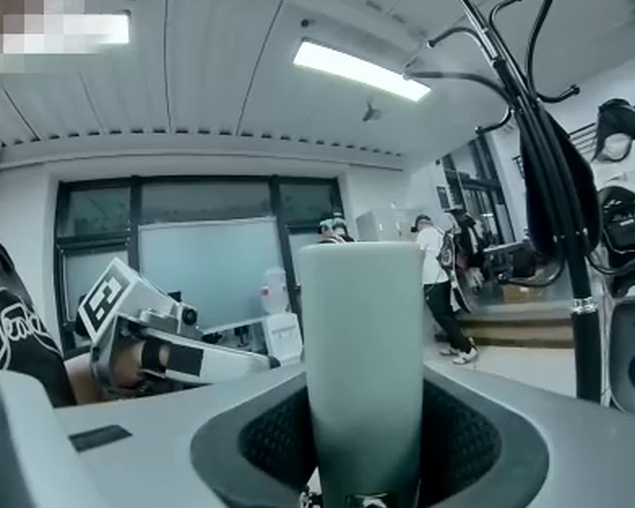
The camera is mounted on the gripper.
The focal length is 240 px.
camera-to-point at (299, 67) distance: 1.82 m
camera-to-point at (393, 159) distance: 3.77 m
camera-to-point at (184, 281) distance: 2.70 m
